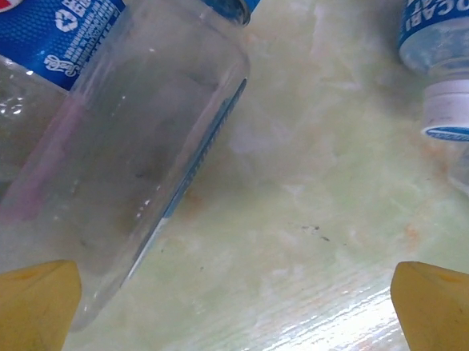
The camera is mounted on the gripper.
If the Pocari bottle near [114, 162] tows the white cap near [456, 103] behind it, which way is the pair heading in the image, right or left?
Left
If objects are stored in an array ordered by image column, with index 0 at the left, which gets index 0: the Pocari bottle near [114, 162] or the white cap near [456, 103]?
The Pocari bottle
